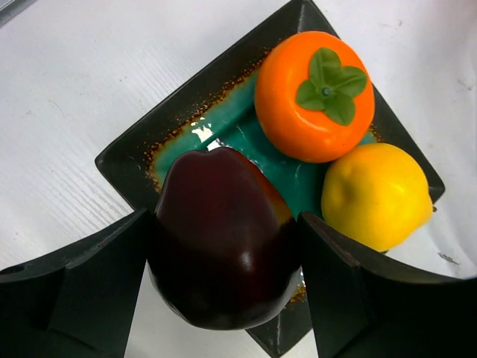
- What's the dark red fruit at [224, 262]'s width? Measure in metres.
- ~0.07 metres.
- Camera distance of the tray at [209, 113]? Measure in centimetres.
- ~22 centimetres.
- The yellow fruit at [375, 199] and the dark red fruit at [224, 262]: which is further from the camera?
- The yellow fruit.
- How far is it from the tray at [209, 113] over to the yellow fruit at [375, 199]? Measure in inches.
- ~5 inches.
